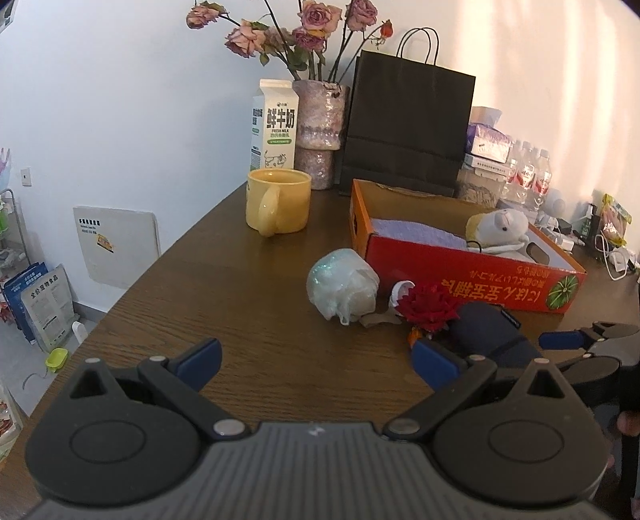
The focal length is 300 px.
Question: Before I do anything, I need to know how wide the yellow mug seen at (x=278, y=206) is. Report lengths in centimeters. Just the number.
Answer: 9.4

Question: Is the black paper bag seen at (x=408, y=128) or the yellow mug seen at (x=278, y=206) the nearer one?
Answer: yellow mug

Question: If I'm looking through this camera, how far away is the milk carton seen at (x=274, y=124), in centimeters? Just the number.
Answer: 52.9

